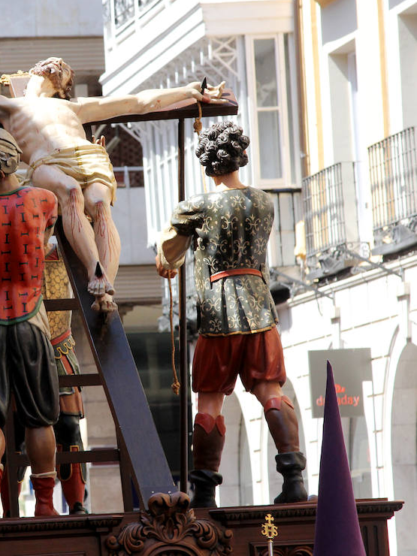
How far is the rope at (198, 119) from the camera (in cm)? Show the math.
Edge pixels: (197, 102), (199, 136)
Physical span ≈ 16.5 cm
Apparent span = √((199 - 197)² + (136 - 102)²) = 34 px
Focal length ≈ 2740 px
Depth = focal length × physical span / apparent span = 2740 × 16.5 / 34 = 1329.7 cm
